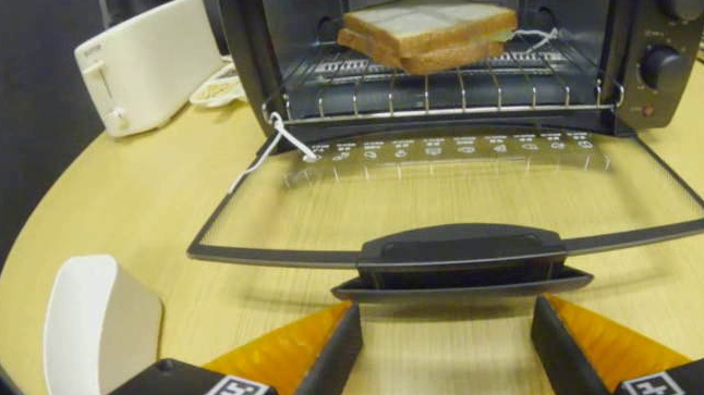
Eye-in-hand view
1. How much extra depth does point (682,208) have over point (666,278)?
2.7 cm
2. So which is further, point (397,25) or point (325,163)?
Point (325,163)
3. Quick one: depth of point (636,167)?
19.4 cm
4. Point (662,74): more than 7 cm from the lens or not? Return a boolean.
True
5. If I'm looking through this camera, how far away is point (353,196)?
23.0 cm
